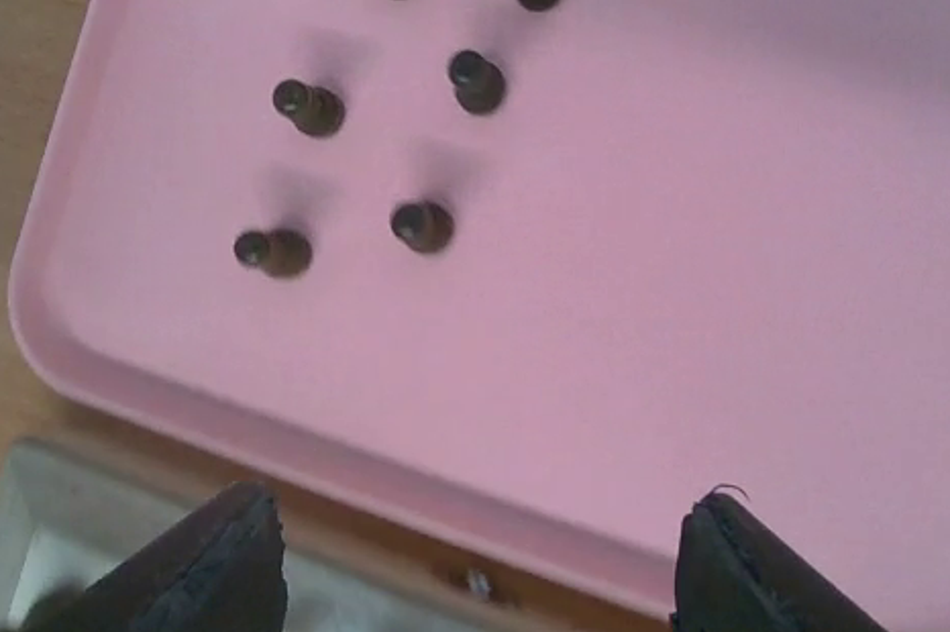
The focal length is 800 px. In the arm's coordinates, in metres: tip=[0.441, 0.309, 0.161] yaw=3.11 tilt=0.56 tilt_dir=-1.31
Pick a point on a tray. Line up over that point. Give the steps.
Tray: pixel (804, 170)
Where the gripper would land: (574, 408)
Error right in the picture: about 0.064 m
Error up in the picture: about 0.068 m
Picture right, in the arm's axes = (cos(yaw), sin(yaw)) = (cos(3.11), sin(3.11)) = (-1.000, 0.032)
Picture up, in the arm's axes = (-sin(yaw), cos(yaw)) = (-0.032, -1.000)
Move = error right * picture right + error up * picture up = 0.064 * (-1.000, 0.032) + 0.068 * (-0.032, -1.000) = (-0.066, -0.066) m
New position = tip + move = (0.441, 0.309) + (-0.066, -0.066) = (0.375, 0.243) m
Length of the move = sqrt((-0.066)^2 + (-0.066)^2) = 0.093 m
Lined up already (within 0.02 m)? 0.093 >= 0.02, so no
